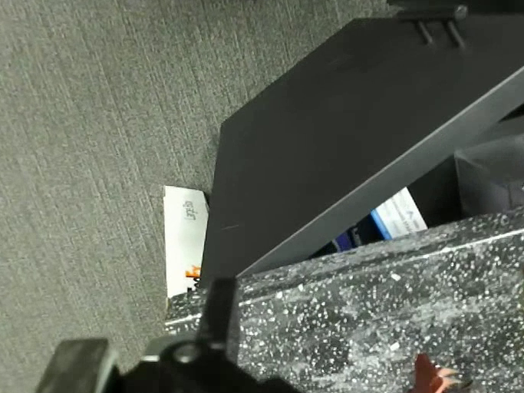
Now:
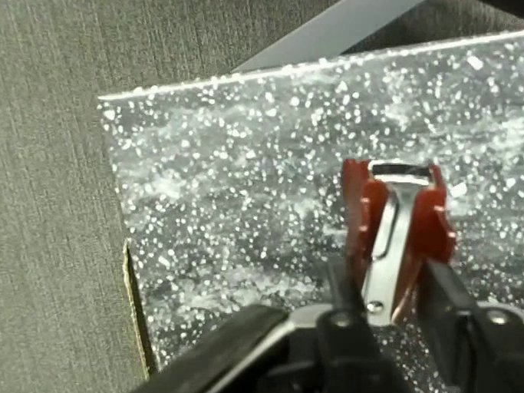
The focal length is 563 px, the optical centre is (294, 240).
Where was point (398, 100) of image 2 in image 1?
[350, 303]
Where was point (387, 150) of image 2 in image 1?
[346, 330]
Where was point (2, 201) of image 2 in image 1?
[39, 236]
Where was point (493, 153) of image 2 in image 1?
[414, 323]
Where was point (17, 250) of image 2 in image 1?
[57, 277]
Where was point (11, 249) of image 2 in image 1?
[51, 276]
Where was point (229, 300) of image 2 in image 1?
out of view
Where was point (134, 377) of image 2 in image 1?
hidden
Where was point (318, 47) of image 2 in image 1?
[297, 251]
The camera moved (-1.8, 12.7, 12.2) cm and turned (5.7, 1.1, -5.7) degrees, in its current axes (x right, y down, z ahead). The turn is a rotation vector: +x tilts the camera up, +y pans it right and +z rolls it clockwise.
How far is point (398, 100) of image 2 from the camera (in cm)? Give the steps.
In image 1: (350, 303)
Lens distortion: small
With the camera's turn undone = (350, 303) rotated by (-5.7, -1.1, 5.7) degrees = (331, 365)
Disparity in y = 365 - 100 = 265 px
Pixels from centre = 365 - 240 = 125 px
Depth = (focal length * move down - pixels from centre * move ahead) / disparity = (563 * 12.7 - 125 * 12.2) / 265 = (7150.1 - 1525) / 265 = 5625.1 / 265 = 21.2 cm
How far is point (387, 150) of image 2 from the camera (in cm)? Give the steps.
In image 1: (346, 330)
Lens distortion: small
With the camera's turn undone = (346, 330) rotated by (-5.7, -1.1, 5.7) degrees = (324, 393)
Disparity in y = 393 - 150 = 243 px
Pixels from centre = 393 - 240 = 153 px
Depth = (focal length * move down - pixels from centre * move ahead) / disparity = (563 * 12.7 - 153 * 12.2) / 243 = (7150.1 - 1866.6) / 243 = 5283.5 / 243 = 21.7 cm
